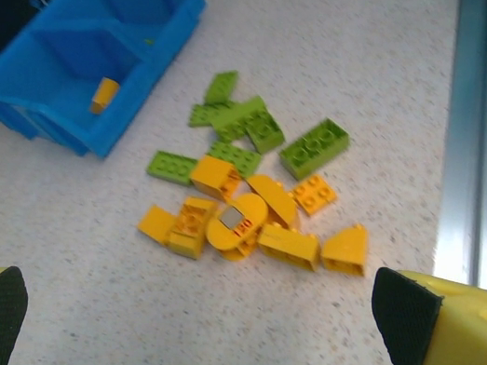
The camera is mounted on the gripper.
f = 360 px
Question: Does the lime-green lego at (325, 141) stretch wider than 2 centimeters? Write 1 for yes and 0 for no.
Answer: 1

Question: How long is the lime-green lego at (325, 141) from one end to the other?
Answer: Roughly 6.8 centimeters.

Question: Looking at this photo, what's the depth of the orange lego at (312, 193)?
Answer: Roughly 34.3 centimeters.

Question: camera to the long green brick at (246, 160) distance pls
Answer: Roughly 39.5 centimeters.

